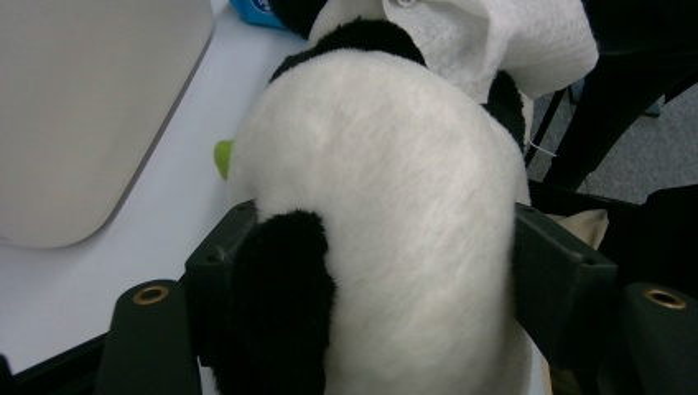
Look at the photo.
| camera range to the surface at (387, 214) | 7.3 cm |
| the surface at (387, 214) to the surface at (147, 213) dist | 22.5 cm |
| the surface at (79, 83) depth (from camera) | 18.6 cm |
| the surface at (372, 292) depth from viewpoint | 7.4 cm |
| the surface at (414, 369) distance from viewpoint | 7.4 cm |
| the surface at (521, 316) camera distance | 8.2 cm |
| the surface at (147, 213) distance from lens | 24.4 cm |
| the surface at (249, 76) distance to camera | 30.6 cm |
